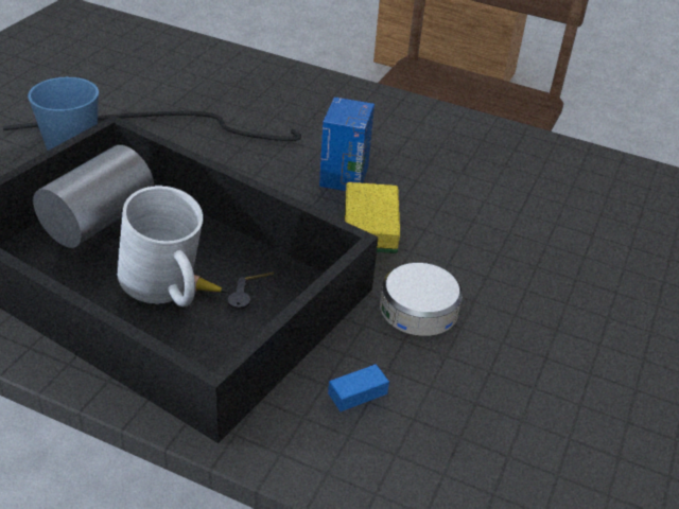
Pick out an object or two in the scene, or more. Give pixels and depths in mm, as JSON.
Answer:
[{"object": "box", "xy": [346, 143], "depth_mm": 1046}, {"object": "key", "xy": [240, 296], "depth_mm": 918}]

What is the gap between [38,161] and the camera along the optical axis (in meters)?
0.969

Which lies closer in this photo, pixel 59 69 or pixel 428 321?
pixel 428 321

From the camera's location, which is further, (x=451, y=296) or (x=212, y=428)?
(x=451, y=296)

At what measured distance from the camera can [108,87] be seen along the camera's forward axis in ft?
4.108

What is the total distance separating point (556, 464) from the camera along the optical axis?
0.784 metres

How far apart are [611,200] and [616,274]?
149 millimetres

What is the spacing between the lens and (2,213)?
3.121ft

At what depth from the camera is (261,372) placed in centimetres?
79.6

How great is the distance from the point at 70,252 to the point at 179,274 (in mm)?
170

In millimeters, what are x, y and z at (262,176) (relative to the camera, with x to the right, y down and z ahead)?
(-98, -99, 1105)

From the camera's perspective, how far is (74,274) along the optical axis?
36.88 inches

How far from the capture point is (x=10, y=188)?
945 millimetres

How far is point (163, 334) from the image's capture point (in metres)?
0.876

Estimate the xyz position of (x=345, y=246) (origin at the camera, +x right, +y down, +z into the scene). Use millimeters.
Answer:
(6, -8, 921)

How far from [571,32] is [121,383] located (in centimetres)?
154.8

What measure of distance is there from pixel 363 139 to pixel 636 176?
15.40 inches
